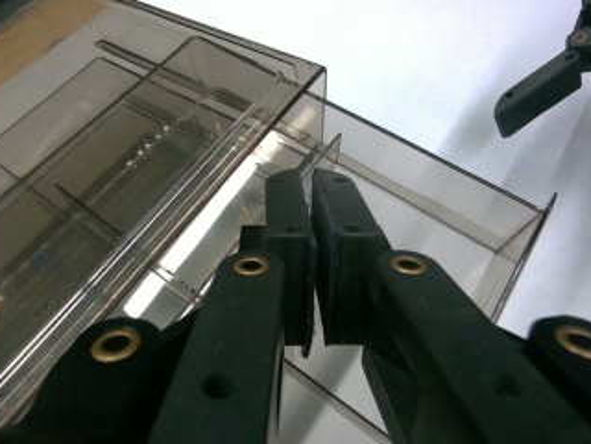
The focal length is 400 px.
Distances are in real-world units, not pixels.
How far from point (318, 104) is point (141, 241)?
0.249 ft

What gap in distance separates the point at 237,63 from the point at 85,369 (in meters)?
0.123

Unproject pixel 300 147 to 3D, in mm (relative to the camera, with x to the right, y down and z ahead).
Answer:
(2, -28, 153)

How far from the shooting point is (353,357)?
188 millimetres

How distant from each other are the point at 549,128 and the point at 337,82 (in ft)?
0.452

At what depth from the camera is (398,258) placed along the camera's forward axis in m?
0.080

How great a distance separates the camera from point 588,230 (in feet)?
0.709

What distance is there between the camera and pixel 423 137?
0.837 feet

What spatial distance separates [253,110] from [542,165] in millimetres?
191

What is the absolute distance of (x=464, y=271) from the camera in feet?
0.683

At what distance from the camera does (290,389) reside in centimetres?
18.2

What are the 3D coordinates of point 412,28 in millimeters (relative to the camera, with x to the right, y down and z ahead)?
(90, -150, 314)

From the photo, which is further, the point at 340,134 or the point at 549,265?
the point at 549,265

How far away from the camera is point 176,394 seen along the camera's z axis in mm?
50

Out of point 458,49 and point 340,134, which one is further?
point 458,49

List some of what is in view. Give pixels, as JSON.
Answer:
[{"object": "open drawer", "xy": [447, 209]}, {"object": "box", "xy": [69, 185]}]

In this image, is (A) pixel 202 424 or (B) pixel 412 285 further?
(B) pixel 412 285

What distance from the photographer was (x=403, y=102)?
272mm
